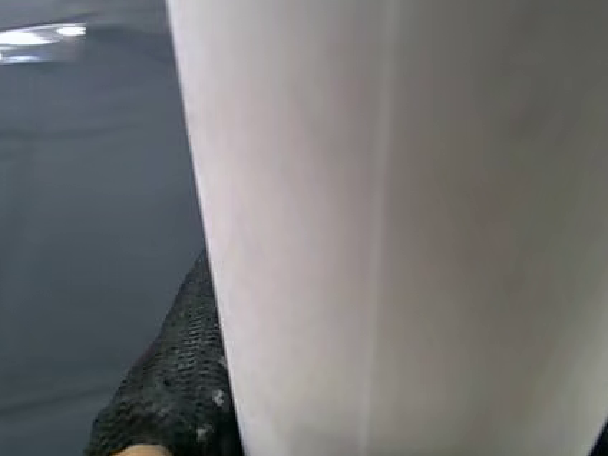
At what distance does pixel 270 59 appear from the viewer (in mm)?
49

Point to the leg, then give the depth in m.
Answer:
(442, 211), 0.050 m

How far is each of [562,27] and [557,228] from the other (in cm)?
1.7

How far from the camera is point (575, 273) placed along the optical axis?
5.2cm

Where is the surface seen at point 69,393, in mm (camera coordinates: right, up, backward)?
(-77, -54, -194)

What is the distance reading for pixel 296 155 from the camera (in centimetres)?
5.1

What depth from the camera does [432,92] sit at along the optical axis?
0.046 meters

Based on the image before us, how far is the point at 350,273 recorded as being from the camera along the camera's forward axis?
0.053m

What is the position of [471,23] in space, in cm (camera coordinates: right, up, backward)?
(1.3, 1.6, -4.4)

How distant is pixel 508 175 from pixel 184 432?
39 mm

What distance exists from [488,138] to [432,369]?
0.023 metres

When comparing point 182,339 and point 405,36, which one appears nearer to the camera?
point 405,36

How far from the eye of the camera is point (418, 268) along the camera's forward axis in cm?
5.2

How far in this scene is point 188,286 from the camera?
0.077 metres

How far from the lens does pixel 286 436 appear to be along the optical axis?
5.5 centimetres
